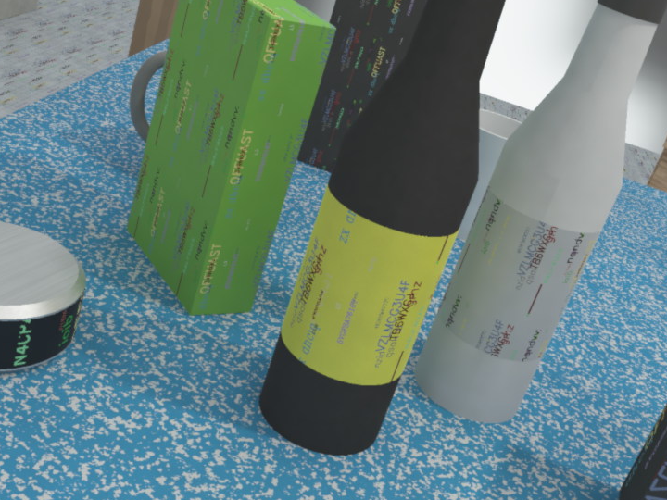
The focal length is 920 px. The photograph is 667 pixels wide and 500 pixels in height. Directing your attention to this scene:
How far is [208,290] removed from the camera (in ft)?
1.592

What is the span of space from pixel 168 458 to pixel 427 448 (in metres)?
0.131

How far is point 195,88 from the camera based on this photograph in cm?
48.0

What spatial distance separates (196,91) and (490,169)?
27.0cm

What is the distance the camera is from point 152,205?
20.63 inches

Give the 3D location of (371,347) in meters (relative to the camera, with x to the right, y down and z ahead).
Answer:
(0.016, 0.042, 0.393)

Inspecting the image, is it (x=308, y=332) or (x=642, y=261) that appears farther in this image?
(x=642, y=261)

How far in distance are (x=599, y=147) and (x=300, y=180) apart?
328 mm

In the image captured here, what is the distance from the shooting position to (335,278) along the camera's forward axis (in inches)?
15.14

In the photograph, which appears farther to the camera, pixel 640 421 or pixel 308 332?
pixel 640 421

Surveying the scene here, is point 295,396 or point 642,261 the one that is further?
point 642,261

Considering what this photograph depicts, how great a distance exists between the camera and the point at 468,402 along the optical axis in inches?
18.73

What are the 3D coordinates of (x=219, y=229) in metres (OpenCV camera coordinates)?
(-0.058, -0.011, 0.468)

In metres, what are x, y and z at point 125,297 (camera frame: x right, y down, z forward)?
(-0.110, 0.025, 0.485)

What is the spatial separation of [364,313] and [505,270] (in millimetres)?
95

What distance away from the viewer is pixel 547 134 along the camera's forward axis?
1.402 feet

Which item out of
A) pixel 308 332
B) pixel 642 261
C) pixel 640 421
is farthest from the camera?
pixel 642 261

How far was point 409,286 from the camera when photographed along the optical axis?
383 mm

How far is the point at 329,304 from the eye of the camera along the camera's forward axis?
0.389 m

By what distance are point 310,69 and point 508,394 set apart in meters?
0.195

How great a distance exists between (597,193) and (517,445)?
0.449 ft

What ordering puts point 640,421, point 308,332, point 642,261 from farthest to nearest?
point 642,261
point 640,421
point 308,332

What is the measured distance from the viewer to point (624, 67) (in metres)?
0.415
